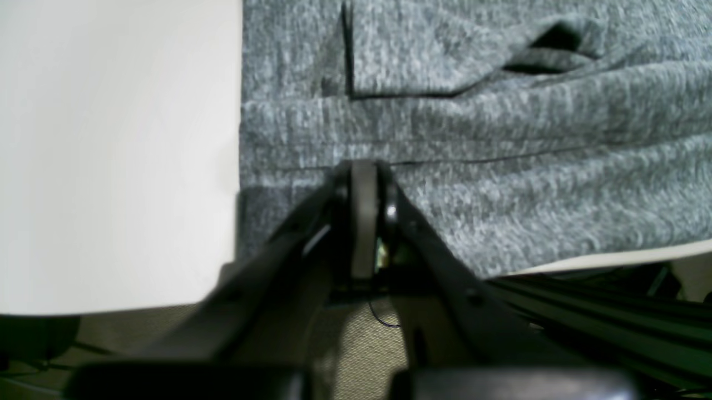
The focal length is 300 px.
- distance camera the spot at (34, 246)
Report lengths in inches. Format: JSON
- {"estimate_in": 4.4}
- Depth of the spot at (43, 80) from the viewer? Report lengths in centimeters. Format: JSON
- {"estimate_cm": 11.4}
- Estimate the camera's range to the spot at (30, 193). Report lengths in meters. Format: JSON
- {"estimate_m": 0.112}
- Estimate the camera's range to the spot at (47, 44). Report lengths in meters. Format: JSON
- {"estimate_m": 0.114}
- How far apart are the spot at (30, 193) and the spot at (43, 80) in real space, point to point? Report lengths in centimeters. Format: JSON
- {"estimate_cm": 4.4}
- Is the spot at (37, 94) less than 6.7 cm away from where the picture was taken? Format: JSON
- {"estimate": false}
